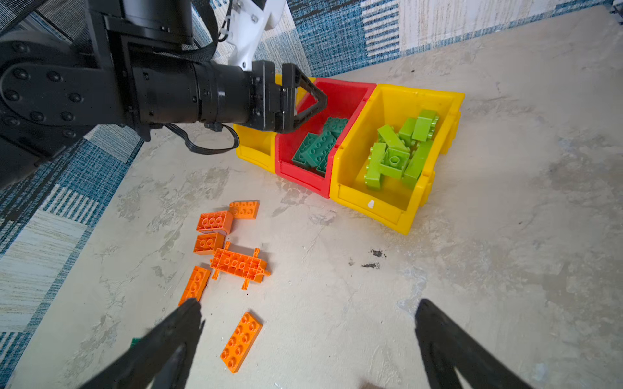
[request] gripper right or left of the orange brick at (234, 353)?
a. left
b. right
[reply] b
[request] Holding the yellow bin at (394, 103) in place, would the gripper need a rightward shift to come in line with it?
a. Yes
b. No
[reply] a
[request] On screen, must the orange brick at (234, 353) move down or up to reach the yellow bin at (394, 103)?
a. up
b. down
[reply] a
